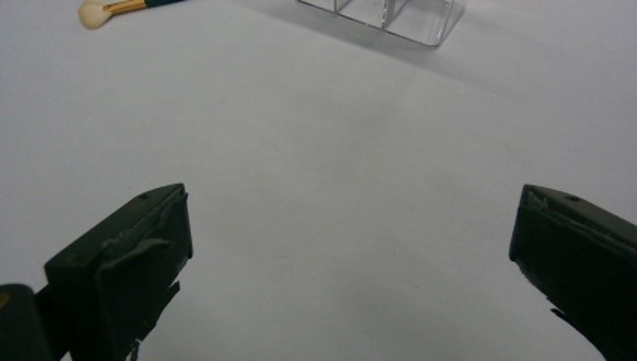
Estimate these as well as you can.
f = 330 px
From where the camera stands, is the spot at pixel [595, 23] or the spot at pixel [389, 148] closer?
spot at pixel [389, 148]

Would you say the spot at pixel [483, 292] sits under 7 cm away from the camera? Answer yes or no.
no

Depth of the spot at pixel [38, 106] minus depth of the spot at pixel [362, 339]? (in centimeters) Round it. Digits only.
8

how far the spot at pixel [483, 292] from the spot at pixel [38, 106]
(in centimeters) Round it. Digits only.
31

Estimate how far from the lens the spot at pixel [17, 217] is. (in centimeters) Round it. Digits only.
19

